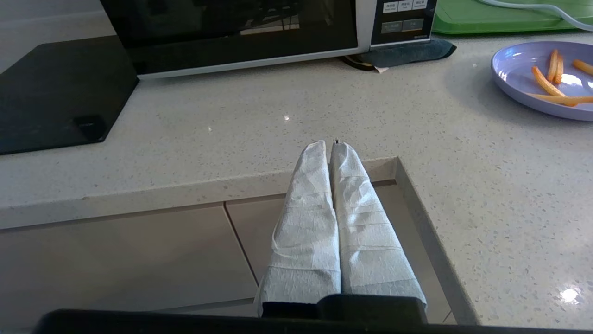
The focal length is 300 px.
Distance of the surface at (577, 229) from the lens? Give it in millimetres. 271 millimetres.
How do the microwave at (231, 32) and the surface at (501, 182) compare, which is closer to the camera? The surface at (501, 182) sits closer.
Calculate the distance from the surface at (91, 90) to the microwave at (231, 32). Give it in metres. Around 0.277 metres.
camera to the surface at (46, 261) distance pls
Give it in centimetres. Close to 38.9 centimetres.
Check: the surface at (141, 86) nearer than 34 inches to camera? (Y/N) Y
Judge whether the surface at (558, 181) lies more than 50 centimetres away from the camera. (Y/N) N
